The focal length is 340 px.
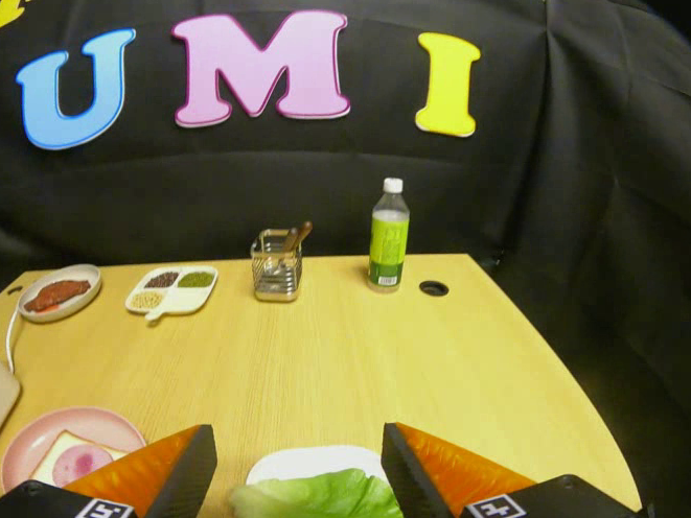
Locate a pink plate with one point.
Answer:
[31,445]

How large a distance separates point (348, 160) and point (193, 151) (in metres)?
0.33

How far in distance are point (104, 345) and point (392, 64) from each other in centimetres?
83.0

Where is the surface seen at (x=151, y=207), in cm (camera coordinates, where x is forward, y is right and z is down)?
(66.8, -42.5, -14.3)

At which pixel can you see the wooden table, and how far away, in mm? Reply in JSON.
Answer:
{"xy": [297, 365], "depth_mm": 419}

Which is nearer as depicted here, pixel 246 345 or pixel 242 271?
pixel 246 345

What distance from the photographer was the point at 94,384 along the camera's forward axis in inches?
13.51

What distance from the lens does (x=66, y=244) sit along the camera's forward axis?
2.140 feet

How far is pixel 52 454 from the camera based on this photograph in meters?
0.19

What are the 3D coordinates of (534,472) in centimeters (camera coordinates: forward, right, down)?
(25.5, 21.5, 24.9)

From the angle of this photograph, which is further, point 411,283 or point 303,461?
point 411,283

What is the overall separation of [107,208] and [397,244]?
64.0cm

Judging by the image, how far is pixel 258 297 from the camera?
1.827 feet

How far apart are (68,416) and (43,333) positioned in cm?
29.0

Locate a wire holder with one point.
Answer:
[274,265]

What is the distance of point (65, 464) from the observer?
0.19m

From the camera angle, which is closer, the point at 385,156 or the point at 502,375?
the point at 502,375

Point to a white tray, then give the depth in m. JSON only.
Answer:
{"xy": [313, 461], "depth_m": 0.277}

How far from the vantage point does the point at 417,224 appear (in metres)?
0.83

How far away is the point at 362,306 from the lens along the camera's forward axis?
550 mm

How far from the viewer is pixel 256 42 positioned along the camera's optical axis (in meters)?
0.55

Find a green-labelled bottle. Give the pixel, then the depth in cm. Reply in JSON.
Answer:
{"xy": [390, 236], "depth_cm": 54.5}
